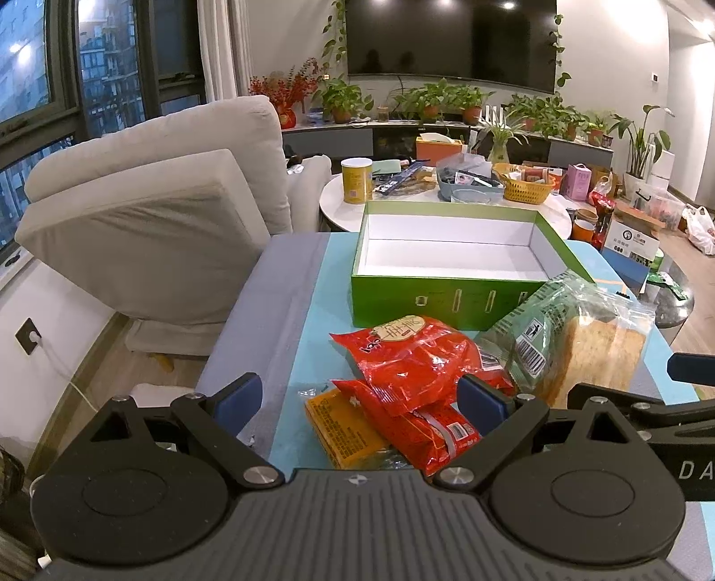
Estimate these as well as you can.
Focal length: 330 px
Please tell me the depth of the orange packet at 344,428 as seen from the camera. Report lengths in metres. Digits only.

0.229

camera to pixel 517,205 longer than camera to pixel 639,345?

yes

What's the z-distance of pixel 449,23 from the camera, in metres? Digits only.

1.634

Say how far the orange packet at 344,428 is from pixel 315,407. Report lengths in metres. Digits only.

0.035

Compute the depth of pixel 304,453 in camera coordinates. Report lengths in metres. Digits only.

0.249

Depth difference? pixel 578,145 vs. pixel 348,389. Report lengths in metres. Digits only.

1.677

